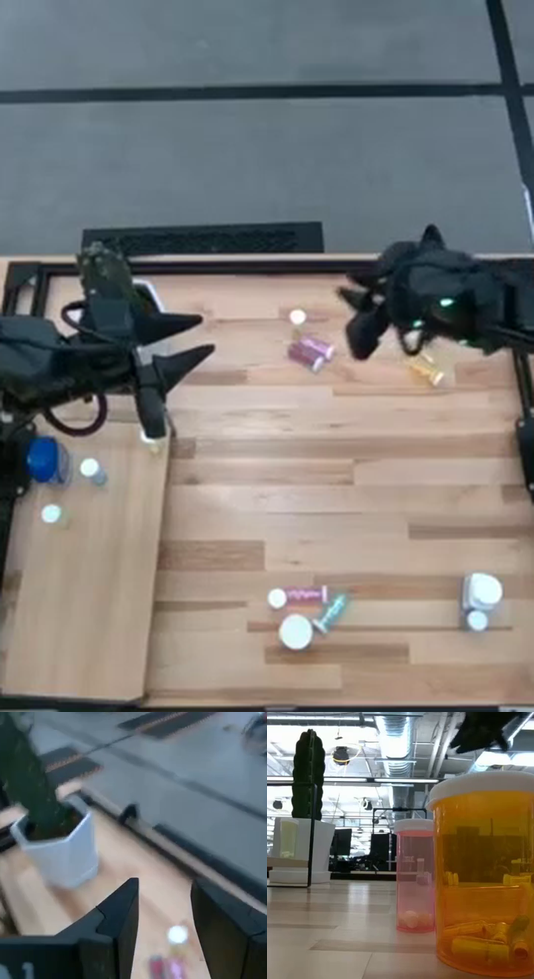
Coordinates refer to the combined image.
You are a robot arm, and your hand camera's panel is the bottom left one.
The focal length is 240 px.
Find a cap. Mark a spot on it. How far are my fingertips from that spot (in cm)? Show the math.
Where the fingertips would meet: at (164, 887), depth ≈ 10.9 cm
Cap: at (177, 935), depth ≈ 34.8 cm
Ahead = object depth - fingertip depth = 34.8 - 10.9 = 23.9 cm
Right of the fingertips ≈ 4.1 cm
Down from the fingertips ≈ 11.0 cm
Straight-line distance = sqrt(ahead^2 + right^2 + down^2) = sqrt(23.9^2 + 4.1^2 + 11.0^2) = 26.6 cm
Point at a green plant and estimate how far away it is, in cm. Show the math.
Pixel: (27, 777)
Opposite edges: (2, 782), (38, 759)
Apparent size = sqrt((38 - 2)^2 + (782 - 759)^2) = 43 px
Physical size ≈ 6.3 cm
Distance = focal length * physical size / apparent size = 240 * 6.3 / 43 = 35.2 cm
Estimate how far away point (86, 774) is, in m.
2.761
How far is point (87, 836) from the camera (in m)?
0.449
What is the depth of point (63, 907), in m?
0.468
